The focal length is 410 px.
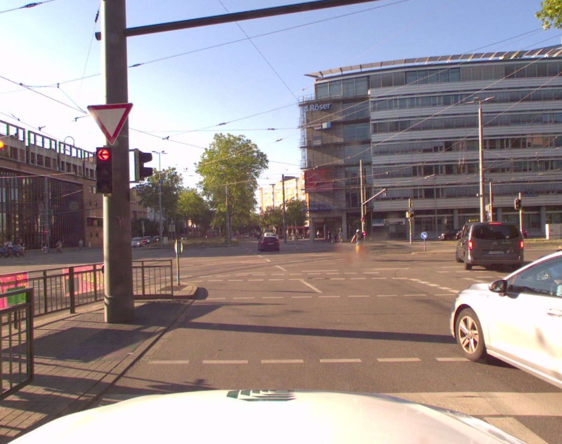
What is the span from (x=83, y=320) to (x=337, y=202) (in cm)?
5780

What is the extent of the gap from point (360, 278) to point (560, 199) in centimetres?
5829

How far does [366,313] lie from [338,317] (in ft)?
2.34

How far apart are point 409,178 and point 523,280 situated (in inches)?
2314

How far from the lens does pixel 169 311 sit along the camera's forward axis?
8.25m

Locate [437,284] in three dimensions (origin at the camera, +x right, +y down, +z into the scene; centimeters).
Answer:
(453, 181, 1242)

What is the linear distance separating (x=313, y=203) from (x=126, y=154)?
5673 cm

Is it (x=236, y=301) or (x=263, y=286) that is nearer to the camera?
(x=236, y=301)

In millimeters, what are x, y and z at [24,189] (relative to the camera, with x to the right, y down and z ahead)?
(-40615, -5119, 62768)

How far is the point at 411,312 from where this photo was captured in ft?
26.2

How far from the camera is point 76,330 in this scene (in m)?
6.64

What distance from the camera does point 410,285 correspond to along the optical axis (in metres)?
12.3

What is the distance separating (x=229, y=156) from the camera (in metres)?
67.2

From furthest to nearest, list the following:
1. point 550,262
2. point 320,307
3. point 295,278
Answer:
point 295,278 → point 320,307 → point 550,262

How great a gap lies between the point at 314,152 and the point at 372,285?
54.5 metres

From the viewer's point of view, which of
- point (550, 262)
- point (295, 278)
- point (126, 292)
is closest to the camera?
point (550, 262)

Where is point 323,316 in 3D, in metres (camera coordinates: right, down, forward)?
(0.76, 1.73, 7.67)

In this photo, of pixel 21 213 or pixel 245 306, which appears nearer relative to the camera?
pixel 245 306

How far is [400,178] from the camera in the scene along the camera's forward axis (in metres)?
60.7

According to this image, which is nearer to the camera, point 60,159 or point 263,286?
point 263,286

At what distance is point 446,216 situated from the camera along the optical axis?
61.5m

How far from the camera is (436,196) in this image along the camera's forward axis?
60.2 metres

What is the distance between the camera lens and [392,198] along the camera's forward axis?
6097 centimetres
